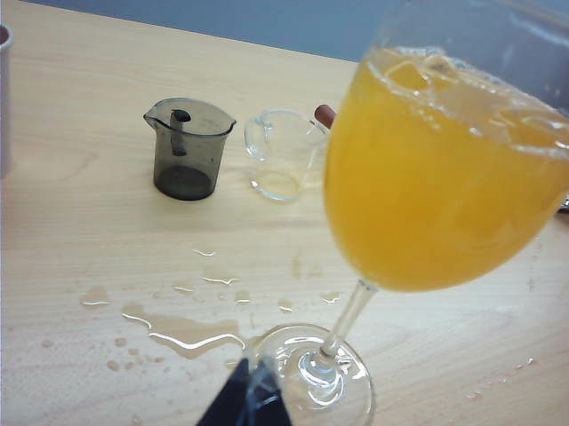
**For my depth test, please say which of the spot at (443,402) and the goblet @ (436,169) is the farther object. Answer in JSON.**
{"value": "spot at (443,402)"}

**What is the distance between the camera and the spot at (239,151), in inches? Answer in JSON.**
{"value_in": 15.9}

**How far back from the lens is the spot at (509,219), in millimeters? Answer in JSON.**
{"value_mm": 110}

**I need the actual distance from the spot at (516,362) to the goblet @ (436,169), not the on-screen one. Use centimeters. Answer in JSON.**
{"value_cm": 24.7}

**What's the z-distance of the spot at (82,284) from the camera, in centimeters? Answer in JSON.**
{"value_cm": 23.6}

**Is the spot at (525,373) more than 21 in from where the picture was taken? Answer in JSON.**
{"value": false}

